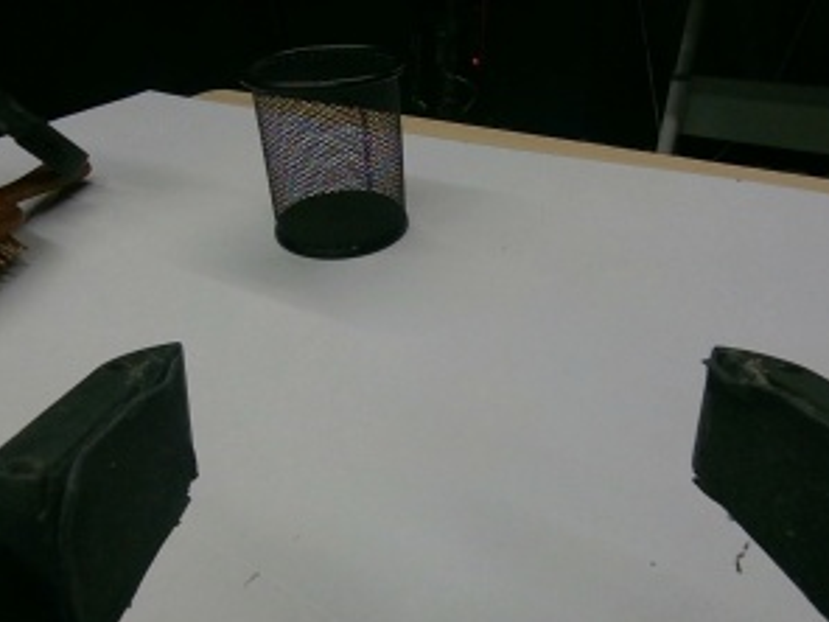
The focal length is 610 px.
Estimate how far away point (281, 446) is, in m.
0.237
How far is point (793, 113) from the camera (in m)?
1.305
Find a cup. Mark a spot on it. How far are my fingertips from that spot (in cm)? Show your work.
Where the fingertips would meet: pixel (436, 371), depth ~ 11.2 cm
Cup: pixel (326, 88), depth ~ 29.3 cm
Ahead = object depth - fingertip depth = 29.3 - 11.2 = 18.1 cm
Right of the fingertips ~ -3.9 cm
Down from the fingertips ~ -12.6 cm
Distance = sqrt(ahead**2 + right**2 + down**2) = sqrt(18.1**2 + (-3.9)**2 + (-12.6)**2) = 22.4 cm
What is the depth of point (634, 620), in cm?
17.4
